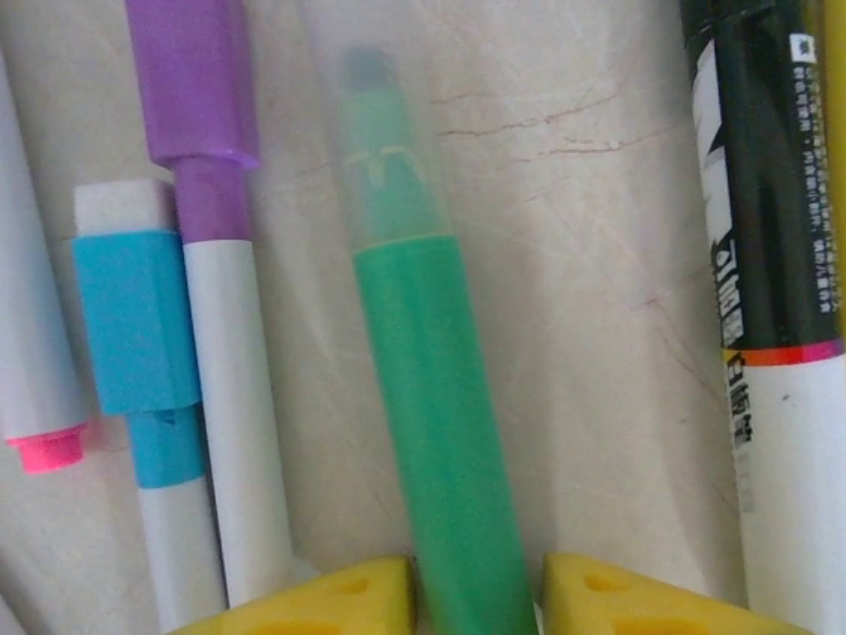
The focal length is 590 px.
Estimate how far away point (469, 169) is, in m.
0.087
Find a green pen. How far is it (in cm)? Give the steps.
Location: (433, 451)
Opposite edges: (384, 397), (485, 376)
Apparent size = sqrt((485 - 384)^2 + (397 - 376)^2) = 103 px
Real size ≈ 1.4 cm
Distance from the camera = focal length * real size / apparent size = 590 * 1.4 / 103 = 8.0 cm
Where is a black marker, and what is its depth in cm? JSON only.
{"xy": [764, 226], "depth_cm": 7.5}
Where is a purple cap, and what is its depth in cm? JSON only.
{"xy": [192, 74], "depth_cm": 7.5}
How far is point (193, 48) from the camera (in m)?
0.075
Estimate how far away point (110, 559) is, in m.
0.091
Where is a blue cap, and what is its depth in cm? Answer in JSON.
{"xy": [135, 321], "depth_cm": 7.8}
